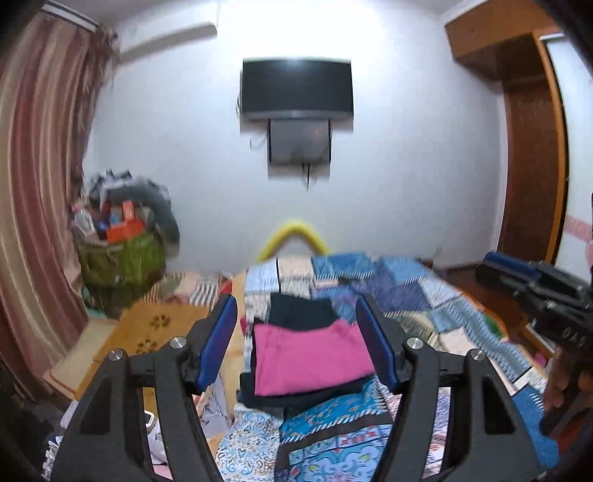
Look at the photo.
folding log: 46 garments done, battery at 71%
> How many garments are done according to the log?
46 garments
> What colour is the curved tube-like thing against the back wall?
Yellow
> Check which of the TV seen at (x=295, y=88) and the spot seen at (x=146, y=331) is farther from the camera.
The TV is farther.
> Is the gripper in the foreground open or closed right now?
It's open, with a wide gap between the two jaws.
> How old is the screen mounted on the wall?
I can't tell its age from a photo.
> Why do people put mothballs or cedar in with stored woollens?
They help keep away moths whose larvae eat holes in wool.
